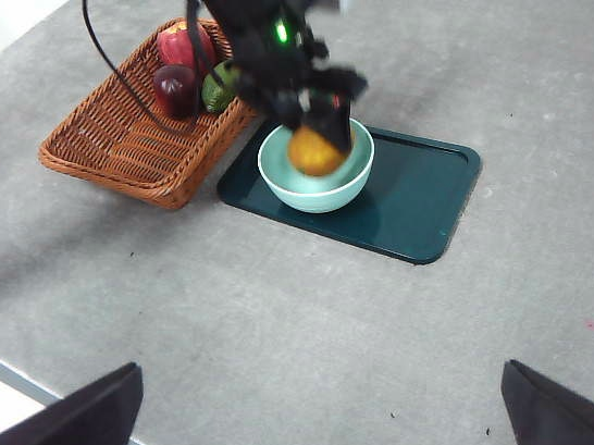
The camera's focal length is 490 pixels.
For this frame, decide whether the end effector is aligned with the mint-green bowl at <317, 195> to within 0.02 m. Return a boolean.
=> False
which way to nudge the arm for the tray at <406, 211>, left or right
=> Right
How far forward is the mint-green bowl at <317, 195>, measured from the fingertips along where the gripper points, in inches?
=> Approximately 14.2 in
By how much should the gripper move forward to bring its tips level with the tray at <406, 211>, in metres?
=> Approximately 0.392 m
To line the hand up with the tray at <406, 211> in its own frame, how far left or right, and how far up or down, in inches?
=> Right by 3.5 in / down by 2.6 in
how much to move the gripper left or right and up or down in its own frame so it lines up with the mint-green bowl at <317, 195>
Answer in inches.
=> Left by 0.2 in / down by 1.6 in
